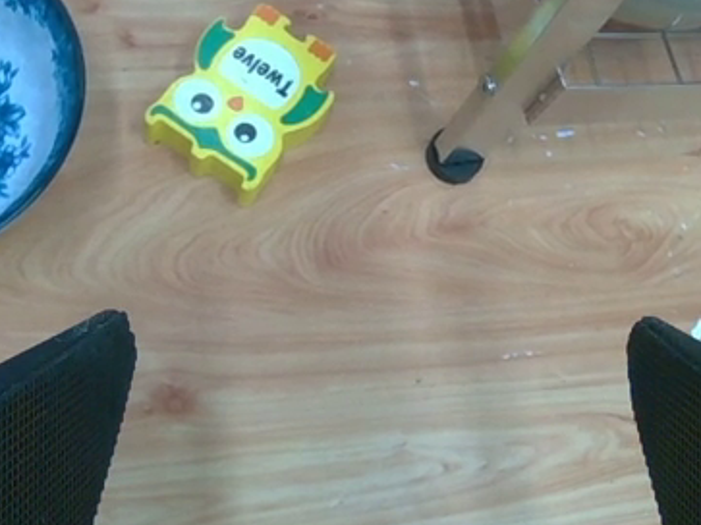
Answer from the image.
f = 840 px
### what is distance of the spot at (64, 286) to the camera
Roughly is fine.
292 mm.

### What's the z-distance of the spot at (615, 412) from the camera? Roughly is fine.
325 mm.

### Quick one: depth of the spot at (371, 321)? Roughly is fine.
313 mm.

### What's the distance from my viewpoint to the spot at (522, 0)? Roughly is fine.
287 mm.

